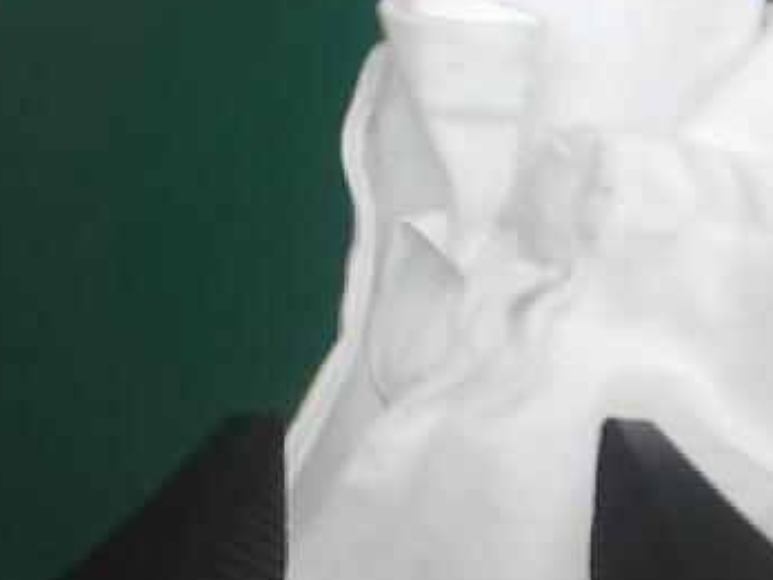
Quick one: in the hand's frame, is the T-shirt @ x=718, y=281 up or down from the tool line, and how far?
1.2 inches down
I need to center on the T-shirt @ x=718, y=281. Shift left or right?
right
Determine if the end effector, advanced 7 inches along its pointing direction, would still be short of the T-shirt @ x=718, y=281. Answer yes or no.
No
